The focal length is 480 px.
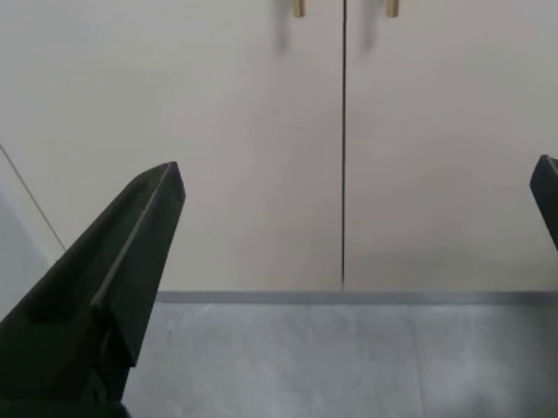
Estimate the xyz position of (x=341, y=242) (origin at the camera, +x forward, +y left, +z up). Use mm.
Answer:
(620, -82, -44)

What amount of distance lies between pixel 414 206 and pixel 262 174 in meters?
0.185

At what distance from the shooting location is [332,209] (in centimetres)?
57.5

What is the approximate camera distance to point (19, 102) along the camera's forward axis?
0.500 metres

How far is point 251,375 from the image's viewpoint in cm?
73.2

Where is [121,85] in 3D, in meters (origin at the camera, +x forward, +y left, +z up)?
(0.473, 0.153, 0.121)

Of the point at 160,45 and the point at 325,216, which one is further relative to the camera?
the point at 325,216

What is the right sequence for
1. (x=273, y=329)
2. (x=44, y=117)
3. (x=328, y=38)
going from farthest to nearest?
(x=273, y=329) > (x=44, y=117) > (x=328, y=38)

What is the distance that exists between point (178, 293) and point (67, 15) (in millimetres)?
494

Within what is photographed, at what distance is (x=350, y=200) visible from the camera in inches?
22.13

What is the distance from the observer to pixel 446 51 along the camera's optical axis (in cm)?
41.5

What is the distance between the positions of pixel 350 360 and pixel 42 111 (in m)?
0.536

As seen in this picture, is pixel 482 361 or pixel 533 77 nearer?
pixel 533 77

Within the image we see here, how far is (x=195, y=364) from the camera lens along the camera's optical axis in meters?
0.751

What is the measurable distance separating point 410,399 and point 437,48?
0.504 metres

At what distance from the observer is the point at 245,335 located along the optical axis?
776 millimetres

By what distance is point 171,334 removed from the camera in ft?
2.591

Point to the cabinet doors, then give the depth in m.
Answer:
(334, 118), 0.479 m
